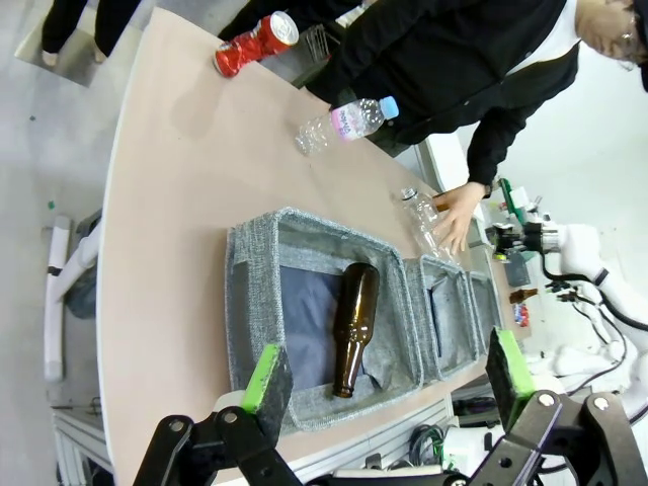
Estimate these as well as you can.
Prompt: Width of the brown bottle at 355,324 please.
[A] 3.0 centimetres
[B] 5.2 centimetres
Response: B

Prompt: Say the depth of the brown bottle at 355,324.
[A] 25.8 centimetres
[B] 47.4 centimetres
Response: B

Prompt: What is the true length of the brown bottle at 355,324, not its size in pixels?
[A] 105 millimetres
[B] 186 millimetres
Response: B

